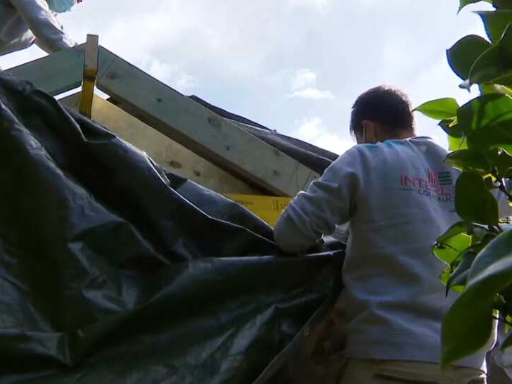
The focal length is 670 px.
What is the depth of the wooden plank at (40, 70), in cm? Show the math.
Opposite edges: (7, 74), (83, 47)
Real size: about 30.5 cm
Size in pixels = sqrt((83 - 7)^2 + (74 - 47)^2) = 81 px
Depth = focal length * real size / size in pixels = 670 * 30.5 / 81 = 252.3 cm
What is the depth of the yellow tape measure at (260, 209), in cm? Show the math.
Opposite edges: (225, 194), (272, 225)
Real size: about 21.9 cm
Size in pixels = sqrt((272 - 225)^2 + (225 - 194)^2) = 56 px
Depth = focal length * real size / size in pixels = 670 * 21.9 / 56 = 262.0 cm
